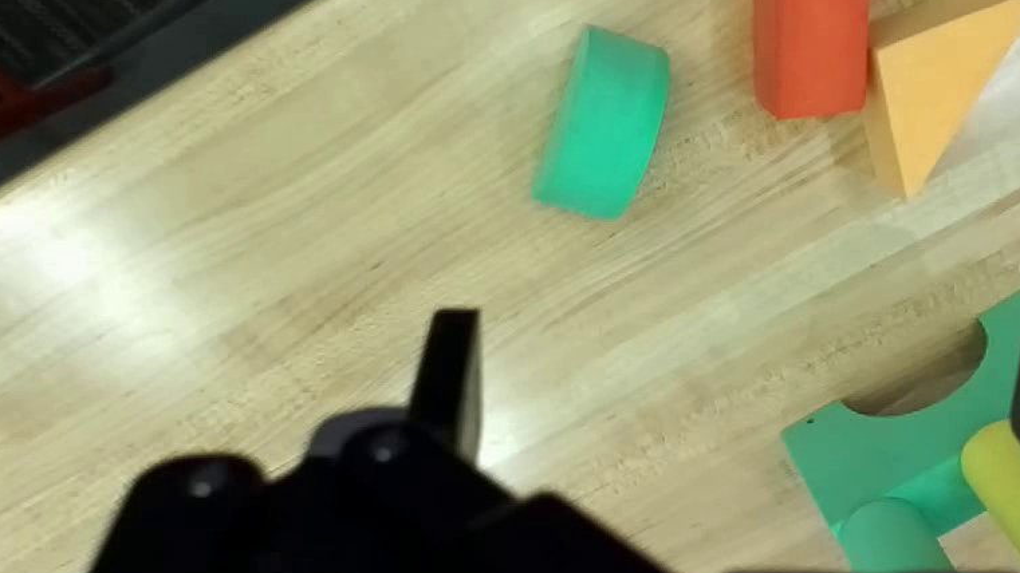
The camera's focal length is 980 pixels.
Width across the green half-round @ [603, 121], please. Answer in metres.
0.044 metres.
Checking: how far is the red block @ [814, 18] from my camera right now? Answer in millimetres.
385 millimetres.
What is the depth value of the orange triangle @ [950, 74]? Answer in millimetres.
402 millimetres.
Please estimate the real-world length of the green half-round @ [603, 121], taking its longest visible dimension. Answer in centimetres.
7.7 centimetres.
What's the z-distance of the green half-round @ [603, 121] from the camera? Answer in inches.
15.5 inches.
